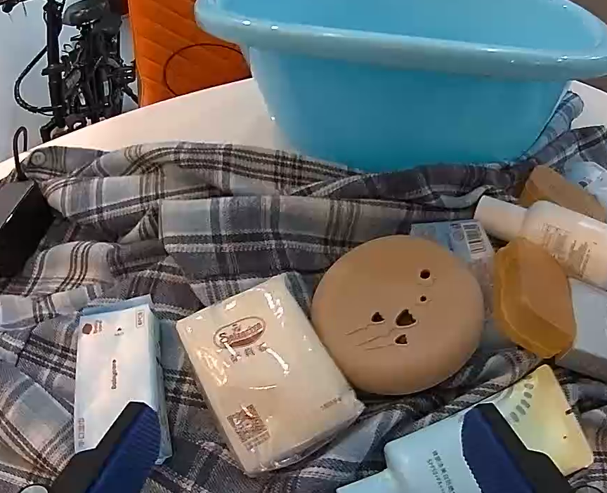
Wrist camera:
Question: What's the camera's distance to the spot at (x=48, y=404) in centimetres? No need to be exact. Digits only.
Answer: 17

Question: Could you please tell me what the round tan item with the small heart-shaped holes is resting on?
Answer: A plaid cloth

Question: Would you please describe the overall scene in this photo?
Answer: A white table is partly covered by a rumpled grey plaid cloth, with toiletry-like items such as soft packs, bottles or tubes and a round tan case spread over it. A large light blue basin stands toward the back. Behind the table, an orange padded surface and some dark mechanical equipment can be seen.

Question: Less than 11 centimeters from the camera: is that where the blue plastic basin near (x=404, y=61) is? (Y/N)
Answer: N

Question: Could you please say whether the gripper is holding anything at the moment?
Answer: No, the gripper's jaws are open and do not appear to be holding anything.

